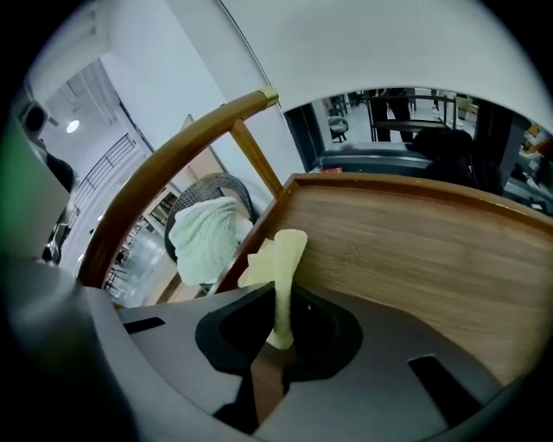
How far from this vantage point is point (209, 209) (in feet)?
1.848

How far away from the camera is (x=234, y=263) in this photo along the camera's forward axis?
0.133 metres

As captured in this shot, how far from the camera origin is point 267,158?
1.640ft

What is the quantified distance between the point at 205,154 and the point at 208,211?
0.406 m

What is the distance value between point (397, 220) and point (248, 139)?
0.175m

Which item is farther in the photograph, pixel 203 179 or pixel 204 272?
pixel 203 179

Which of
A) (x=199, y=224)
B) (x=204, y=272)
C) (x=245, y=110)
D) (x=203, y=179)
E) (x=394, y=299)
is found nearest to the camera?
(x=394, y=299)

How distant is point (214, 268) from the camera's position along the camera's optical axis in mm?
426

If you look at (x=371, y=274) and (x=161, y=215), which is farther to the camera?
(x=161, y=215)

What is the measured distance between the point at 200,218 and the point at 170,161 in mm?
531

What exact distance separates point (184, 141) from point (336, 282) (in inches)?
6.76

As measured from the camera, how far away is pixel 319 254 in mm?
115

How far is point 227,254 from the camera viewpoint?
1.363ft

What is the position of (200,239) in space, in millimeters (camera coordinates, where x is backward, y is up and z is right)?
(-474, -79, -335)

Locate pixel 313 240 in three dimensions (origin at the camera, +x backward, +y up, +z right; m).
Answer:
(-0.126, -0.020, 0.030)

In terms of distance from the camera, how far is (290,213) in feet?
0.530

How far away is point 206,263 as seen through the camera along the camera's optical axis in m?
0.427

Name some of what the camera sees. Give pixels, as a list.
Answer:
- wooden shelf (416, 251)
